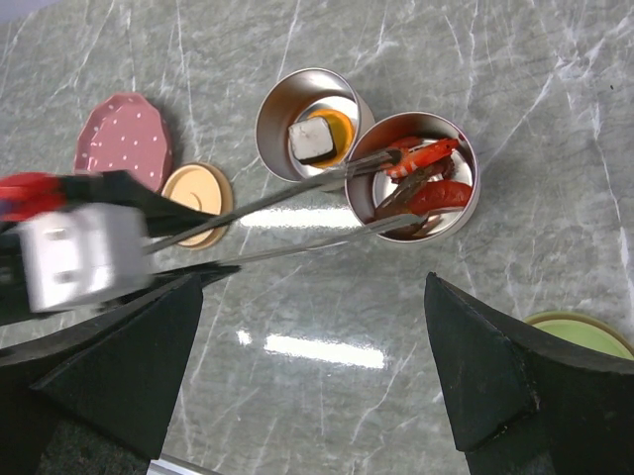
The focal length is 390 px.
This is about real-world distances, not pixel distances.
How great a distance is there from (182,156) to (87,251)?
38.4cm

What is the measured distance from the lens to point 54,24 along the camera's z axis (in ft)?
2.212

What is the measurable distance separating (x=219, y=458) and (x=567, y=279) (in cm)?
44.6

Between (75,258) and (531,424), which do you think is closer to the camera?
(531,424)

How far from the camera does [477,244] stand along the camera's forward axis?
37.0 cm

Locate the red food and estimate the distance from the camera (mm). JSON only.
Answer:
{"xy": [436, 197], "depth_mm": 356}

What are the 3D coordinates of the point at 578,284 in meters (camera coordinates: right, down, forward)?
(0.220, 0.043, 0.335)

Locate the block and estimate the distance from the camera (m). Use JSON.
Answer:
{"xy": [310, 141], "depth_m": 0.393}

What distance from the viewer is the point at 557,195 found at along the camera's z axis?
1.131 feet

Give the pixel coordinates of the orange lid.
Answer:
[199,203]

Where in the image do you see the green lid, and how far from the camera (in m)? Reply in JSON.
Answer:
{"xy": [585, 331], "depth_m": 0.320}

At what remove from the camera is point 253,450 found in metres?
0.465

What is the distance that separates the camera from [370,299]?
412mm

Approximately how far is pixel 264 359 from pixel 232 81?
0.353 metres

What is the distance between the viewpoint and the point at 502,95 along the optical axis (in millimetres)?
367

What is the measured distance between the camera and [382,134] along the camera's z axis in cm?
36.7

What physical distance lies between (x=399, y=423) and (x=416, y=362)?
0.065 metres

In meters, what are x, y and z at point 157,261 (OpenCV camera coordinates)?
(-0.234, 0.037, 0.544)

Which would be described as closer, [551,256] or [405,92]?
[551,256]

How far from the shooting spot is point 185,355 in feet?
0.439

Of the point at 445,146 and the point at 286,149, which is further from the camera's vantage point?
the point at 286,149
